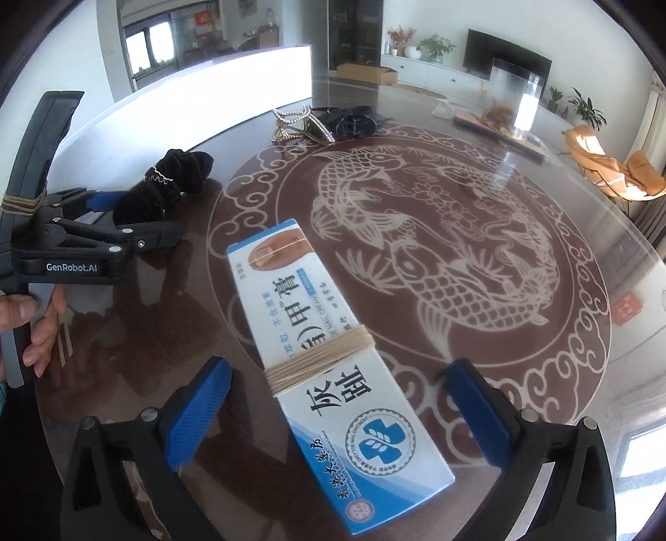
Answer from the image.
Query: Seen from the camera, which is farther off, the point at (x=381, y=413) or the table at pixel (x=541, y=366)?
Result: The table at pixel (x=541, y=366)
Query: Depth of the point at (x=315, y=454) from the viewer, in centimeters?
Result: 7.3 cm
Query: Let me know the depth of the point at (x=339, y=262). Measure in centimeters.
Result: 14.9 cm
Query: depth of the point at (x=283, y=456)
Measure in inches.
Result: 3.6 in
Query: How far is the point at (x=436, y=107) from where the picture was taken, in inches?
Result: 12.8 in
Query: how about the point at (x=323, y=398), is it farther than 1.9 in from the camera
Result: Yes
